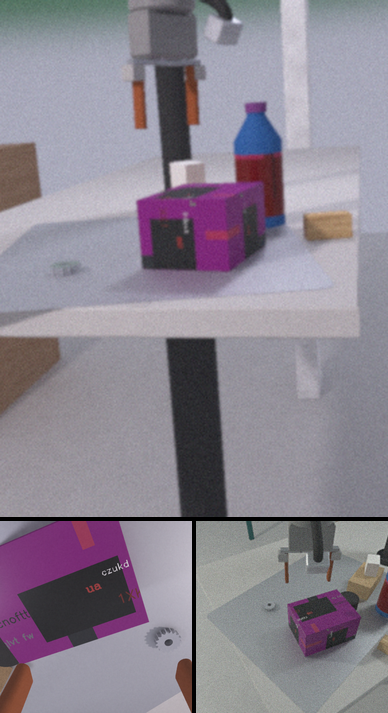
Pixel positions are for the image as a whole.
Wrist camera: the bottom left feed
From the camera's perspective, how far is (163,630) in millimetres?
275

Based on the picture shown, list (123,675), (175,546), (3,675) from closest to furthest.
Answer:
(175,546) < (3,675) < (123,675)

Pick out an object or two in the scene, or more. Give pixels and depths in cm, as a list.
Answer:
- box (58, 588): 16.4 cm
- gear (166, 636): 27.0 cm

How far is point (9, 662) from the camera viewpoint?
0.254 m

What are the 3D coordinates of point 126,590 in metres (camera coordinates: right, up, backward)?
(0.025, 0.022, -0.165)

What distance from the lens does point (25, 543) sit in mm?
148

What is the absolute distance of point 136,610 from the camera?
17.4cm

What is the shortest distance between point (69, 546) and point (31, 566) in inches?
1.31

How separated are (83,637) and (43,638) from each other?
1.42 inches

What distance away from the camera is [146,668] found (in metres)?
0.309

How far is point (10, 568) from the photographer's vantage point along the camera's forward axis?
6.14 inches

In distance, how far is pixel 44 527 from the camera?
0.143m

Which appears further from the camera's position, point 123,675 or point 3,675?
point 123,675

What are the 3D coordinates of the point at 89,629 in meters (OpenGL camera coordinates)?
(-0.006, -0.011, -0.183)

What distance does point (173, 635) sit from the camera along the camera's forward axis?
10.61 inches

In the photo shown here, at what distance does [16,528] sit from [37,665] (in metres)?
0.188

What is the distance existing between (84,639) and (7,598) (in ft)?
0.244

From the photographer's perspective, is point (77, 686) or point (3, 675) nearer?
point (3, 675)
